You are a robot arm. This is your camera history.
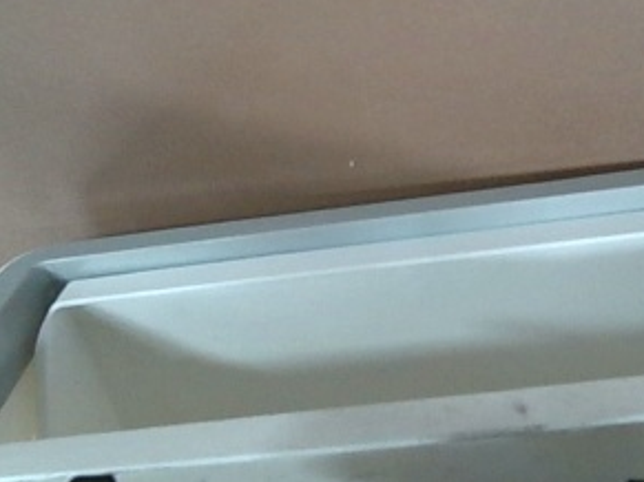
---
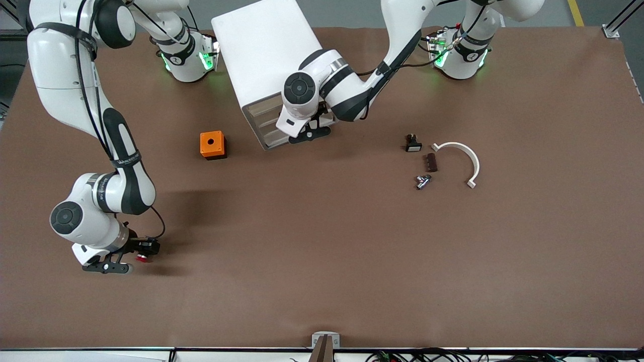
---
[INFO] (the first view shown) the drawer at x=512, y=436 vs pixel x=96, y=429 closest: the drawer at x=512, y=436
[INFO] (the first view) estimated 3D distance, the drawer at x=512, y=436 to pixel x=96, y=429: 5 in
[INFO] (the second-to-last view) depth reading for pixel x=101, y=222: 11 in
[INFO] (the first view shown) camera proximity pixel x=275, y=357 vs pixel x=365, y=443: pixel x=365, y=443
